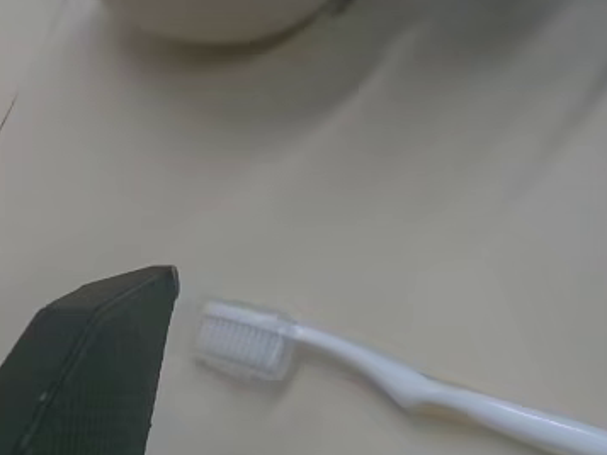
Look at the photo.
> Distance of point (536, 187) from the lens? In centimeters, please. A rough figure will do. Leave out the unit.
25
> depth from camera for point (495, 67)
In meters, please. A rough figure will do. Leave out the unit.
0.28
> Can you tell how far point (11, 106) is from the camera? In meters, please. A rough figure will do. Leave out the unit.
0.31
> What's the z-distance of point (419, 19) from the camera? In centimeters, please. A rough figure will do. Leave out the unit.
30
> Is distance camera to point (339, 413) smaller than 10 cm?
No
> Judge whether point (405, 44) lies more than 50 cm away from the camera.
No
